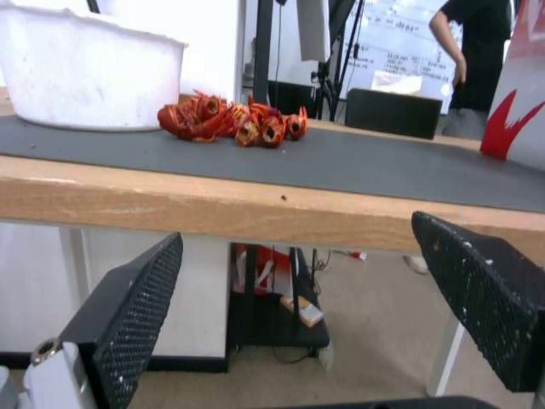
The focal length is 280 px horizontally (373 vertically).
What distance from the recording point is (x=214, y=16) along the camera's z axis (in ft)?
2.308

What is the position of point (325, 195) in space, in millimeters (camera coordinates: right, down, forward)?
(43, -9, 216)

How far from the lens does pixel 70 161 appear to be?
20.4 cm

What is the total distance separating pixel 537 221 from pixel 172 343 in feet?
3.410

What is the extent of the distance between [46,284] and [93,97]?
93.0cm

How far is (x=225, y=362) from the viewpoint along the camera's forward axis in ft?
3.416

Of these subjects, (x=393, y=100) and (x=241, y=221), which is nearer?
(x=241, y=221)

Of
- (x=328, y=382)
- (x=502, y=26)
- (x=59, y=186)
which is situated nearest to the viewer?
(x=59, y=186)

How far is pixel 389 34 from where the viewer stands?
238.9cm

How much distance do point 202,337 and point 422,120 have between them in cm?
88.6

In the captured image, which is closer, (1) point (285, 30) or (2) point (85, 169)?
(2) point (85, 169)

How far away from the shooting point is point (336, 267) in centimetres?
176.1

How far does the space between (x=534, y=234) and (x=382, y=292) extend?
1500 millimetres

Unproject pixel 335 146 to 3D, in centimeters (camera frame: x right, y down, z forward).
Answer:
(9.6, -7.0, 40.4)

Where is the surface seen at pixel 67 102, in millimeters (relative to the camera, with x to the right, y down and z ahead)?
(-206, -83, 276)

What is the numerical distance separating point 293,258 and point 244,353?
354mm

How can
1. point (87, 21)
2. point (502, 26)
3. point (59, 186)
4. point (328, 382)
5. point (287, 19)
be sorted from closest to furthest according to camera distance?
point (59, 186), point (87, 21), point (328, 382), point (502, 26), point (287, 19)

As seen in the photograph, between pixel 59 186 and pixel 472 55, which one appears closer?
pixel 59 186

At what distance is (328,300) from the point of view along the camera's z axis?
147.7cm

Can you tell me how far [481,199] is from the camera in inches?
10.02

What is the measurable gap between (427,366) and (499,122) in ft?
3.088

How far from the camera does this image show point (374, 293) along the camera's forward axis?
5.148 ft

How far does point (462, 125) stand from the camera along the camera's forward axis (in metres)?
1.701
